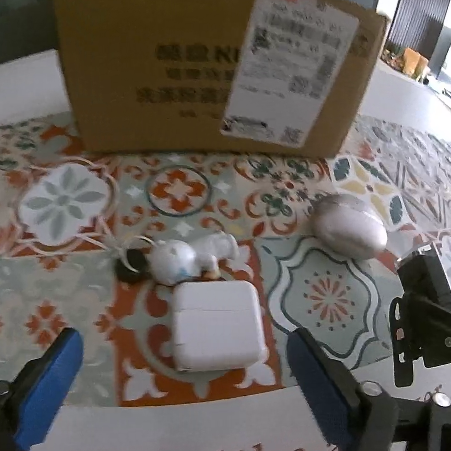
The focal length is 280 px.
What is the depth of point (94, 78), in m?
0.162
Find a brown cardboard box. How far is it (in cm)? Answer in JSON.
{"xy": [126, 27], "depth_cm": 13.1}
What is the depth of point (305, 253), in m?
0.187
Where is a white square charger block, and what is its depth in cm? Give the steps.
Pixel: (216, 319)
Edge pixels: (172, 327), (261, 323)
Apparent size = sqrt((261 - 172)^2 + (327 - 323)^2) = 89 px
True size ≈ 4.4 cm
Distance = focal length * true size / apparent size = 280 * 4.4 / 89 = 13.8 cm
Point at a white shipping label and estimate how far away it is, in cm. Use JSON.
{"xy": [298, 40], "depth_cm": 13.5}
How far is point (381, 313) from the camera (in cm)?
16.3
